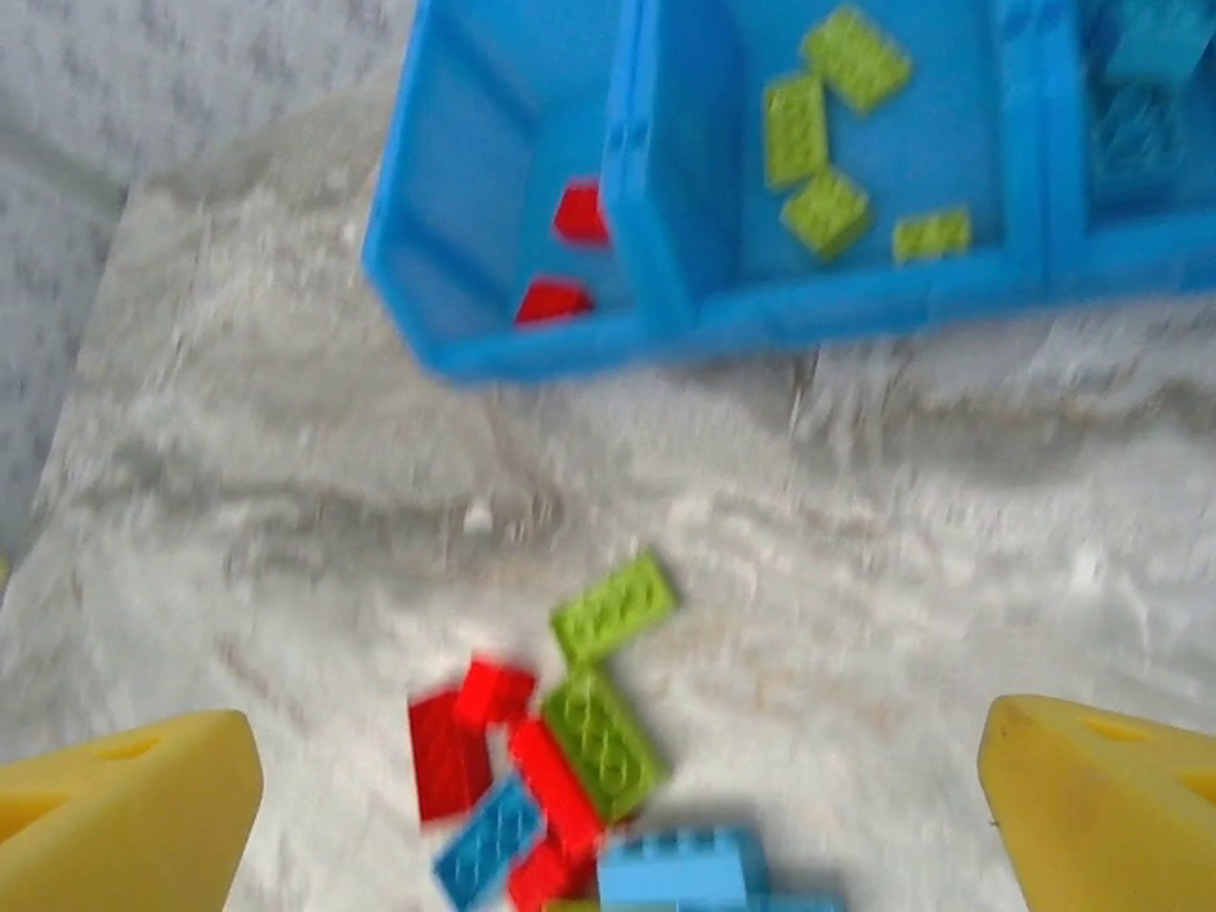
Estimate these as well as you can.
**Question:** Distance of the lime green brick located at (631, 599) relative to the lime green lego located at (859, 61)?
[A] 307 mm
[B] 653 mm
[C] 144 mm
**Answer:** [A] 307 mm

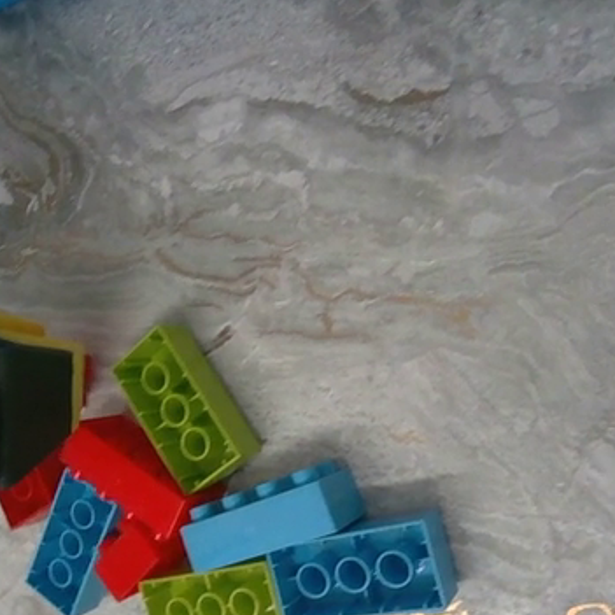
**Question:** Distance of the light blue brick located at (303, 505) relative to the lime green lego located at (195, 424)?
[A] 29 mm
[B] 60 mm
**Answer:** [B] 60 mm

